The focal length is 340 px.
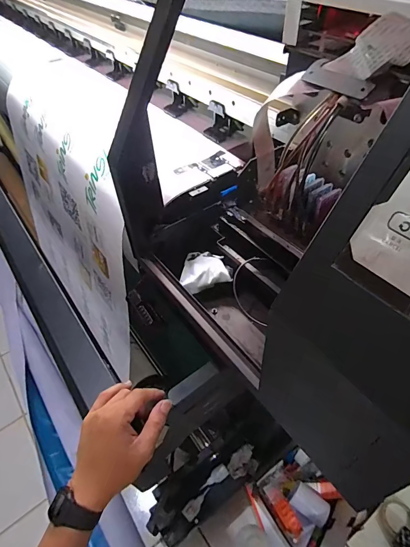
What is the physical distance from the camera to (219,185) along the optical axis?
52.0 cm

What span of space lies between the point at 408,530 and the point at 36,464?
1.120 m

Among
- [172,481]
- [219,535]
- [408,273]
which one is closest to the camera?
[408,273]

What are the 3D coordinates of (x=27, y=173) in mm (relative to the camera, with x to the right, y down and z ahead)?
(-540, -303, 1031)

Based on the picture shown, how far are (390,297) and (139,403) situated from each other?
1.049ft

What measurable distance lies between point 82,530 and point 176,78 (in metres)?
0.699

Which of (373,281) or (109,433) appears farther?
(109,433)

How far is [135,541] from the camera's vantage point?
3.126ft

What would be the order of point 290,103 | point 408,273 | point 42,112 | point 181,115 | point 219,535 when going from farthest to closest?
point 219,535, point 42,112, point 181,115, point 290,103, point 408,273

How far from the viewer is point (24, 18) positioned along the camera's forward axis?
49.78 inches

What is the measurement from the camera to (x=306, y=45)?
372mm

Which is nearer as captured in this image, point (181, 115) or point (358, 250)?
point (358, 250)

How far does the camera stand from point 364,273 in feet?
0.664

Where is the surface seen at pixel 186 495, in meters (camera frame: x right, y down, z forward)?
(-0.049, 0.585, 0.896)

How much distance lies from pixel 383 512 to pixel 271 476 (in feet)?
1.153

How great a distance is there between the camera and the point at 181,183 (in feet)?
1.711

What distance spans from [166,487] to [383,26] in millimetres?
976

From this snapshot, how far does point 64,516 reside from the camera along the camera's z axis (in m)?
0.360

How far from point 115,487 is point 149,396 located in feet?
0.334

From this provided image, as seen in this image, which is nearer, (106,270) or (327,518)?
(106,270)

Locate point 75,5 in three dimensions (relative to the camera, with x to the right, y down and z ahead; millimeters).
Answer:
(-402, -833, 1050)

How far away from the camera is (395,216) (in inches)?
7.48

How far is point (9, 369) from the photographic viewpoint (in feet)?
4.512
